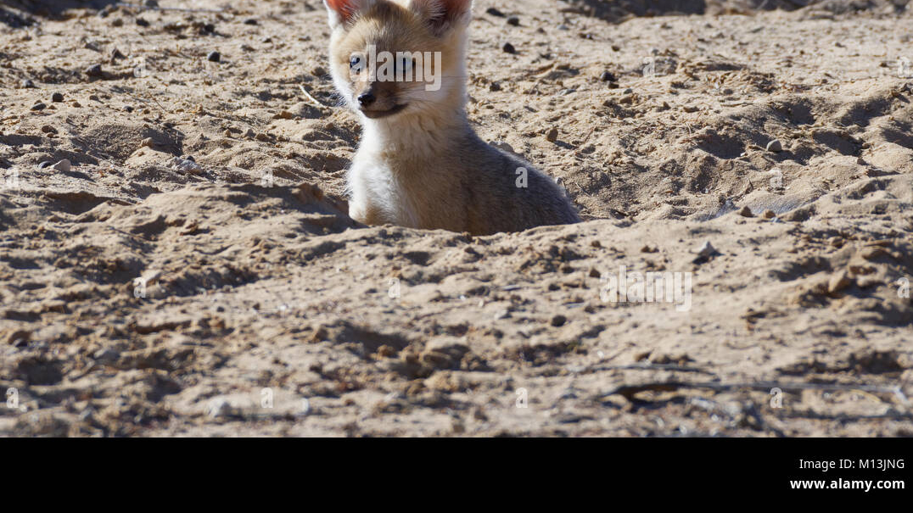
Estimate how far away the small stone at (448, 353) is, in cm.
352.1
